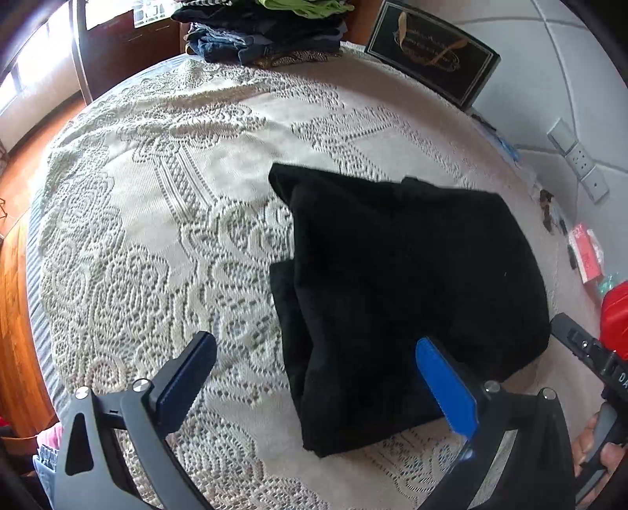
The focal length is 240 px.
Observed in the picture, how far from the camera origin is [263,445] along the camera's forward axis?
10.3cm

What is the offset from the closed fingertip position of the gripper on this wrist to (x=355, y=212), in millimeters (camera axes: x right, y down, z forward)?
(25, -68, 10)

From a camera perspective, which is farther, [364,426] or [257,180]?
[257,180]

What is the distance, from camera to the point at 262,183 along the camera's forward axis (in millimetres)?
168

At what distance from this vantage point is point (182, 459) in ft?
0.292

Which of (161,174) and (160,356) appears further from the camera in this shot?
(161,174)

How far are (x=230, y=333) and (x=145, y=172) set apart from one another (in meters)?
0.149

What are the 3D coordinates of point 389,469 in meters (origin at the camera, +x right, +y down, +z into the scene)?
(0.047, 0.122, 0.106)

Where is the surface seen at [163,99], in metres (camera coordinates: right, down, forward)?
(-0.175, -0.199, 0.193)

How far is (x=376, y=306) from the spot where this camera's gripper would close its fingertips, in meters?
0.038

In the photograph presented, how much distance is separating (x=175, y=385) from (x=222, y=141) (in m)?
0.189

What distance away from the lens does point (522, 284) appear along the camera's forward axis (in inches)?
6.13

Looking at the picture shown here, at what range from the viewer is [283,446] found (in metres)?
0.105

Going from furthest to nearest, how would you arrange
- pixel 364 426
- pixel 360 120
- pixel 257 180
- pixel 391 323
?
1. pixel 360 120
2. pixel 257 180
3. pixel 391 323
4. pixel 364 426

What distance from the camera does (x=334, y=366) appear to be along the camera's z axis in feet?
0.363

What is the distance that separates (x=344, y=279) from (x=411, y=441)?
0.112m

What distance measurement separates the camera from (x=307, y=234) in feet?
0.433

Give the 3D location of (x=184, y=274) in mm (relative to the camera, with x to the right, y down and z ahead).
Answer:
(-76, 3, 131)

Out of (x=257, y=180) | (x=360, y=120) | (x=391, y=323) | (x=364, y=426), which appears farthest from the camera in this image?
(x=360, y=120)

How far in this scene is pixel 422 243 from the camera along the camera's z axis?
162 millimetres

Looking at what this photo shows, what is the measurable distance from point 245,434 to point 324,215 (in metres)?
0.129

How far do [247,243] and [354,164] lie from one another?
119mm

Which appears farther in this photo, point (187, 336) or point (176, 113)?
point (176, 113)

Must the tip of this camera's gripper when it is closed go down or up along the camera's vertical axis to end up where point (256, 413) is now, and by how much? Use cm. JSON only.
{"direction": "down", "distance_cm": 4.1}

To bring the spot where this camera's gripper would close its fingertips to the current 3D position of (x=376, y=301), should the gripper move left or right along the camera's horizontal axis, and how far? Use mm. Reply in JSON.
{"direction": "right", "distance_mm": 37}

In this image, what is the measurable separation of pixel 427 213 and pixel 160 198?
20.2cm

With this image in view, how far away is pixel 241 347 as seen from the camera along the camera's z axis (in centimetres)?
12.2
